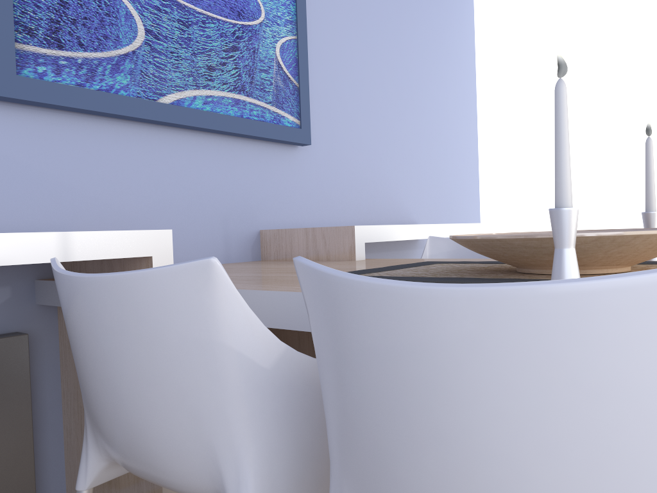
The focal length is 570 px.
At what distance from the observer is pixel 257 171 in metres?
2.26

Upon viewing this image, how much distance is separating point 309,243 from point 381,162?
103cm

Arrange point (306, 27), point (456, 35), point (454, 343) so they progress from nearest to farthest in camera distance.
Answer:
point (454, 343) < point (306, 27) < point (456, 35)

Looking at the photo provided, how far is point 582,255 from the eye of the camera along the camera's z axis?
3.31 feet

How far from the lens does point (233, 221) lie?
2.15m

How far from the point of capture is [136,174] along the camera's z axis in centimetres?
183

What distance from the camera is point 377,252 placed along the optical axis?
293cm

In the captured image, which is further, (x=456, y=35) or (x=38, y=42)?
(x=456, y=35)

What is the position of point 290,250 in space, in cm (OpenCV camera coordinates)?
(-15, 1, 217)

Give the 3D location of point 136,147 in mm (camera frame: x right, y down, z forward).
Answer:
(-616, -318, 1825)

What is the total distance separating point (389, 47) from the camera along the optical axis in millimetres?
3054

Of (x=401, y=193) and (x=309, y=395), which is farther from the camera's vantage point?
(x=401, y=193)

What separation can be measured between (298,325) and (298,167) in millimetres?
1549

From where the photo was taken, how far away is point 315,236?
2.09m

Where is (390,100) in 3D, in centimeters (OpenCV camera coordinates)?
(33, -78, 306)

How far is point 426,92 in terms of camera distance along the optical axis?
3.38 m

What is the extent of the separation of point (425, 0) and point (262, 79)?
1.67 m

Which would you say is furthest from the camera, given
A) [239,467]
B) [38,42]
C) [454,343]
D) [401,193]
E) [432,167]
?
[432,167]

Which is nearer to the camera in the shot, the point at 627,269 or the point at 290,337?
the point at 627,269

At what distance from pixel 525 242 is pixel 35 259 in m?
0.93

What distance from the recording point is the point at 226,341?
77 cm

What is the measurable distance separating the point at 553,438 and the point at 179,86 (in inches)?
67.4

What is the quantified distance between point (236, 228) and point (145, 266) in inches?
32.6
